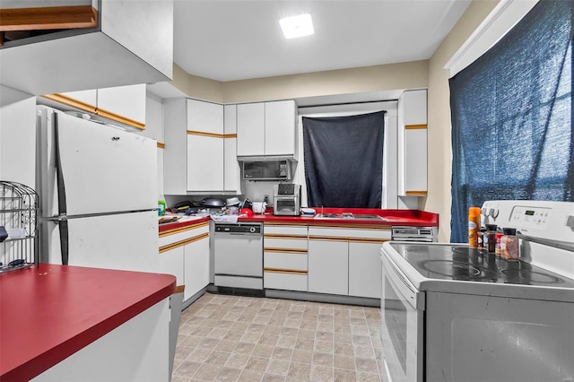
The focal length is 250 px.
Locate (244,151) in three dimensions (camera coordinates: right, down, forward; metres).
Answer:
(-0.54, -0.50, 3.17)

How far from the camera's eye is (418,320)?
0.88 metres

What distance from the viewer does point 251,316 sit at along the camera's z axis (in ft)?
7.78

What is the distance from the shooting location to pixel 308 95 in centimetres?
300

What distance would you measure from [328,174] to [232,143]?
4.28 feet

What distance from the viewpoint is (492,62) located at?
5.21 feet

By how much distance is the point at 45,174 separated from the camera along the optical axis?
1.19 meters

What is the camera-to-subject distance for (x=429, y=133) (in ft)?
8.73

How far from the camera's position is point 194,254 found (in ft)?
8.61

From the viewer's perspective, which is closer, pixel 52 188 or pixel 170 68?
pixel 170 68

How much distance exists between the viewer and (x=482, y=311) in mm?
844

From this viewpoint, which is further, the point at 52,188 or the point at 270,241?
the point at 270,241

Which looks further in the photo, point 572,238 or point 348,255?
point 348,255

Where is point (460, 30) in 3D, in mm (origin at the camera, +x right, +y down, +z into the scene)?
(1418, -1308, 2027)

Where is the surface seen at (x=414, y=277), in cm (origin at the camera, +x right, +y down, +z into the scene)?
(48, 32, 92)

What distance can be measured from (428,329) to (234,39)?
2.62m

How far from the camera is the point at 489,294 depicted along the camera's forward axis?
2.75 feet

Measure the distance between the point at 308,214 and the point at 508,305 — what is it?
2203 mm

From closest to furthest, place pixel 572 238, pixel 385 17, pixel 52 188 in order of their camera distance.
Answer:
pixel 572 238, pixel 52 188, pixel 385 17

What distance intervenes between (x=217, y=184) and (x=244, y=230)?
765mm

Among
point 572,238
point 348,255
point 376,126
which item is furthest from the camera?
point 376,126

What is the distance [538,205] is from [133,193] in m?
2.19

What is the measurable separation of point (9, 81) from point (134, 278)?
0.96 m
